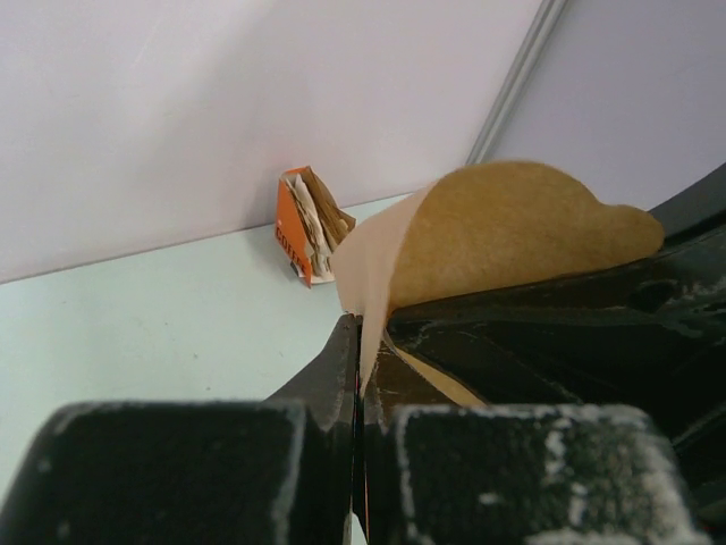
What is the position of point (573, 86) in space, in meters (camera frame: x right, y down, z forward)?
(0.337, -0.308, 0.717)

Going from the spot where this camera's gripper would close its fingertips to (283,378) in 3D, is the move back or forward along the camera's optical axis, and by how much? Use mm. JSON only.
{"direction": "forward", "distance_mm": 448}

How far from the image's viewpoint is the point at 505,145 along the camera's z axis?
34.08 inches

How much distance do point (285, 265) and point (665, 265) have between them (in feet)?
2.115

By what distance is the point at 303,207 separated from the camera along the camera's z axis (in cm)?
61.7

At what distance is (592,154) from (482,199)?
28.46 inches

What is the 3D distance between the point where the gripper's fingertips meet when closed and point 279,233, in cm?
59.5

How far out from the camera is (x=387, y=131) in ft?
2.426

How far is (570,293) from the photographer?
0.113m

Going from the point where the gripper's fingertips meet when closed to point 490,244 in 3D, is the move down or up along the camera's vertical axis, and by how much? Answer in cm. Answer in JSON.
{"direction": "up", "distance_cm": 2.6}

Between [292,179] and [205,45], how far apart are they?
0.659 ft

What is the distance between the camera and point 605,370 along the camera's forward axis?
0.365 feet

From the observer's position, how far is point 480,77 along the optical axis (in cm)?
75.2

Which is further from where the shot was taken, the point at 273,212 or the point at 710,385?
the point at 273,212

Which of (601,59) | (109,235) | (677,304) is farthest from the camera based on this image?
(601,59)

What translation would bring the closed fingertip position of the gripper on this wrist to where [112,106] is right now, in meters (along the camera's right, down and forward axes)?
(-0.283, -0.208, 0.343)

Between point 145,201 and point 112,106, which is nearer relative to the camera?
point 112,106

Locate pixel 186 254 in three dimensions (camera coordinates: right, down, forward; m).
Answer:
(-0.279, -0.032, 0.685)

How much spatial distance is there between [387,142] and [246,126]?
25.8 centimetres

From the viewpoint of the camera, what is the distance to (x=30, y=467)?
0.032 metres

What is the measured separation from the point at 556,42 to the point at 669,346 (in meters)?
0.778

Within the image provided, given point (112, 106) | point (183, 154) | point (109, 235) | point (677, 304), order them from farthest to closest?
point (109, 235) > point (183, 154) > point (112, 106) > point (677, 304)

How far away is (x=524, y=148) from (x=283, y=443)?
0.889m

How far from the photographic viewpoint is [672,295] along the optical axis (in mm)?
94

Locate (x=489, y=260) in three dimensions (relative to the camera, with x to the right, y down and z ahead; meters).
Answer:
(0.033, -0.004, 0.121)

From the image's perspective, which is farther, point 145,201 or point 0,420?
point 145,201

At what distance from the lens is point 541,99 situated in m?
0.770
